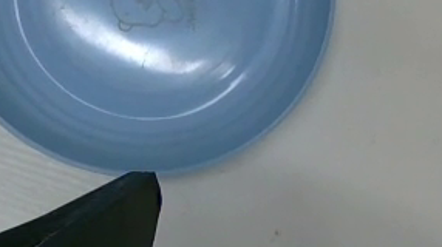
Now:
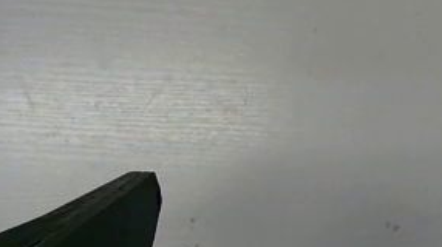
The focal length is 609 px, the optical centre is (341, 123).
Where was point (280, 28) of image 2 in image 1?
[422, 88]
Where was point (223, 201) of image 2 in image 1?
[305, 224]
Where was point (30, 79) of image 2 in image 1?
[183, 35]
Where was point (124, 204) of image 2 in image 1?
on the gripper
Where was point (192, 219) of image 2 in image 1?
[270, 230]
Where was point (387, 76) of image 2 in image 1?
out of view
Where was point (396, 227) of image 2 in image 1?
out of view
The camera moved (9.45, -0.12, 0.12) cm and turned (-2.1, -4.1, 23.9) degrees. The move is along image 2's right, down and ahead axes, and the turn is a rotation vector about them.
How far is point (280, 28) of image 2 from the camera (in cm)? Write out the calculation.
Match in image 1: (422, 88)
Lens distortion: small
Without the rotation = (422, 88) rotated by (2.1, 4.1, -23.9) degrees = (440, 26)
Disparity in x = 440 − 280 = 160 px
Pixels from centre = 440 − 341 = 99 px
Depth = (focal length × move right − pixels from centre × move ahead) ÷ disparity = (609 × 9.45 − 99 × 0.12) ÷ 160 = (5755.05 − 11.88) ÷ 160 = 5743.17 ÷ 160 = 35.9 cm
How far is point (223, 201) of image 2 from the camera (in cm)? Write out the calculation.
Match in image 1: (305, 224)
Lens distortion: small
Without the rotation = (305, 224) rotated by (2.1, 4.1, -23.9) degrees = (387, 199)
Disparity in x = 387 − 223 = 164 px
Pixels from centre = 387 − 341 = 46 px
Depth = (focal length × move right − pixels from centre × move ahead) ÷ disparity = (609 × 9.45 − 46 × 0.12) ÷ 164 = (5755.05 − 5.52) ÷ 164 = 5749.53 ÷ 164 = 35.1 cm
